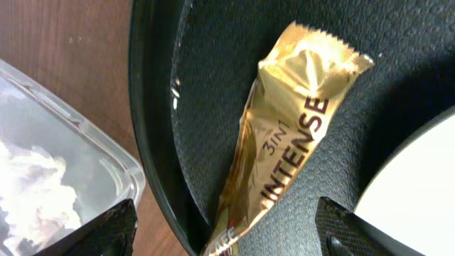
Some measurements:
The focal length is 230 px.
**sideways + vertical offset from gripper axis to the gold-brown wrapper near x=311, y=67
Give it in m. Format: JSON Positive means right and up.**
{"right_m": 0.034, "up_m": 0.054}

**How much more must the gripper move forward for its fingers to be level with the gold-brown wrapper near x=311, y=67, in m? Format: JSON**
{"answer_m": 0.023}

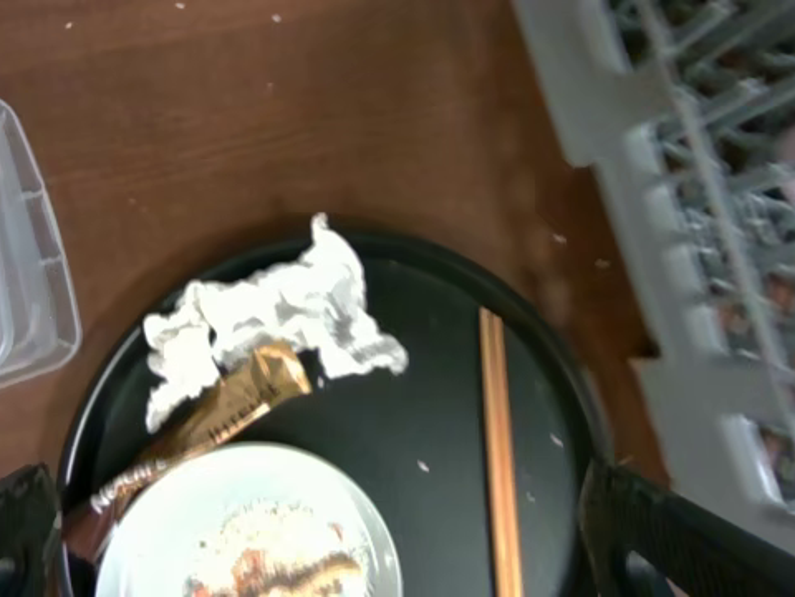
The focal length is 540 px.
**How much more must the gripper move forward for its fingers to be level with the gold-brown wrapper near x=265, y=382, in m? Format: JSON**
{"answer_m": 0.210}

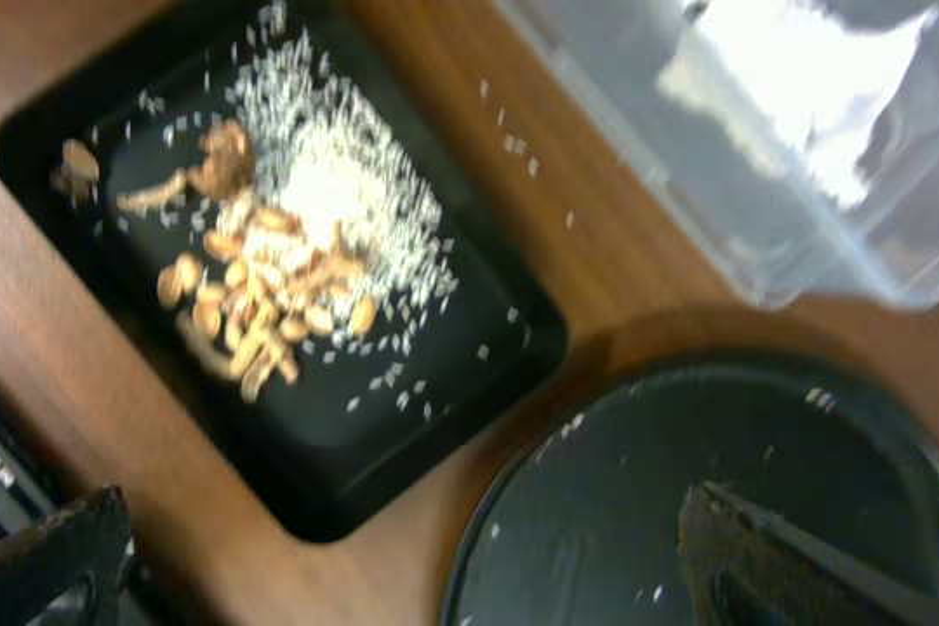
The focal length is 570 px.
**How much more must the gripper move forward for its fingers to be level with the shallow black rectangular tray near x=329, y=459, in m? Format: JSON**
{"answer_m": 0.188}

